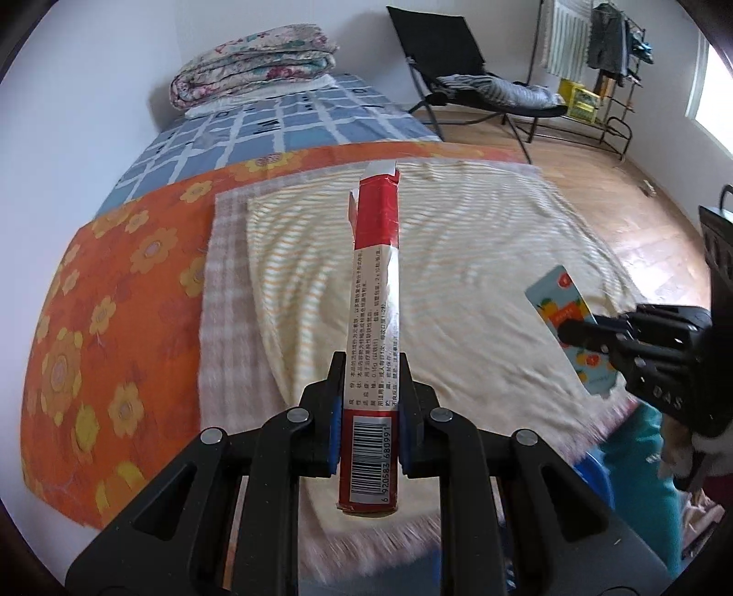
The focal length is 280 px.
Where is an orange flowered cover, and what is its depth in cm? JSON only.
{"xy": [141, 383], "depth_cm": 23.3}
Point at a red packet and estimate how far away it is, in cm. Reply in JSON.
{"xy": [367, 481], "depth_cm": 7.2}
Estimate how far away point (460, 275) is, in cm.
31.8
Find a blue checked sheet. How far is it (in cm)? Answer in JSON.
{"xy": [347, 113], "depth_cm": 75.2}
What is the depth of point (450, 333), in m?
0.273
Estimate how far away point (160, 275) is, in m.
0.327
